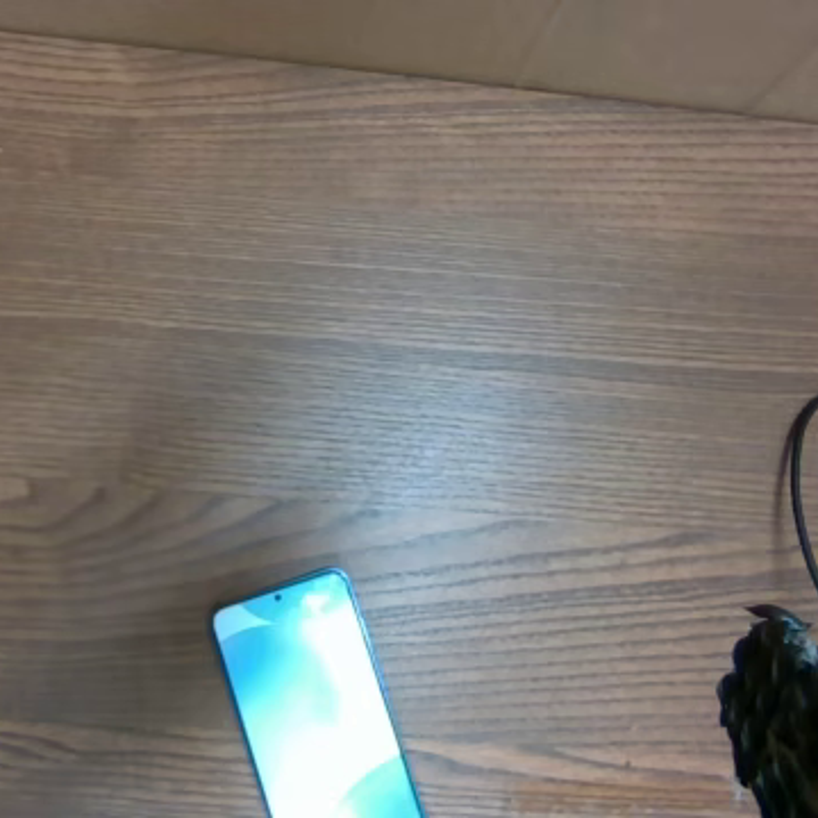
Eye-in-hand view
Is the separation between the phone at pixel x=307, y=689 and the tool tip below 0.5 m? yep
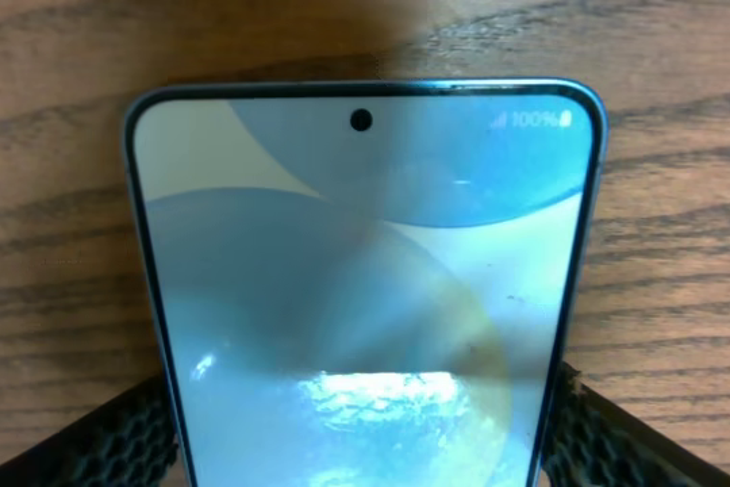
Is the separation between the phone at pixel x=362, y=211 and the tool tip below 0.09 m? yep
